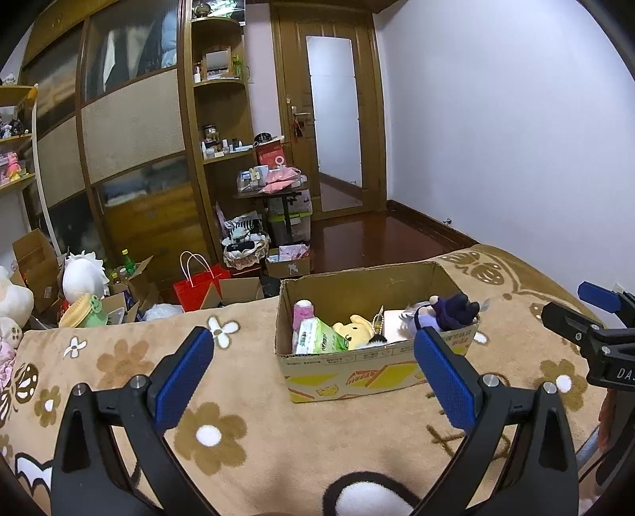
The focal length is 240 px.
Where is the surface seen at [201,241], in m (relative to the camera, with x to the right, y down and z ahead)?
(-0.660, -0.107, 1.321)

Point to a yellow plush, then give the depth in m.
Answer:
(355, 328), 0.344 m

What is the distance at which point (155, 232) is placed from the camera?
4.035 feet

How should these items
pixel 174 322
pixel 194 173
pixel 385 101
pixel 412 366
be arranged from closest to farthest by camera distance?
pixel 412 366 → pixel 174 322 → pixel 194 173 → pixel 385 101

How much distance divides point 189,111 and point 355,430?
1366 millimetres

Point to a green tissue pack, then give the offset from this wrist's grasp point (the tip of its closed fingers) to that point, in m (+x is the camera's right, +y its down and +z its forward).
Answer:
(320, 337), offset (0.006, 0.051, 0.129)

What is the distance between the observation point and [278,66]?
1425 millimetres

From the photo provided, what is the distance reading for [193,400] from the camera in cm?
28.8

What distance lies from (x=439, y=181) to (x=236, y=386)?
1797mm

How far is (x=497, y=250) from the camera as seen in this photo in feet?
1.951

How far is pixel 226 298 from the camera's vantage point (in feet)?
3.019

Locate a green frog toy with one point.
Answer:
(89, 311)

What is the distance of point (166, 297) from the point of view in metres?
1.268

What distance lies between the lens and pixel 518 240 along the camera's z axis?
1.026 meters

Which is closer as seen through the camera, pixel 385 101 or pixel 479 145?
pixel 479 145

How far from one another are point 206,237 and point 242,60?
1110 millimetres

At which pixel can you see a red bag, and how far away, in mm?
[198, 287], 838 mm

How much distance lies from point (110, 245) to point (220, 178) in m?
0.823

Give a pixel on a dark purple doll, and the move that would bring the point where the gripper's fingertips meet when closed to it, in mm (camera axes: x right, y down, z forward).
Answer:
(453,311), offset (145, 20, 92)

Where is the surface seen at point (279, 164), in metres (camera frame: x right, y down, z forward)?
(-0.248, -0.671, 1.623)

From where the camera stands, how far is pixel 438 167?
5.018ft

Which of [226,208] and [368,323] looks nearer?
[368,323]

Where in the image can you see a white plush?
[83,274]
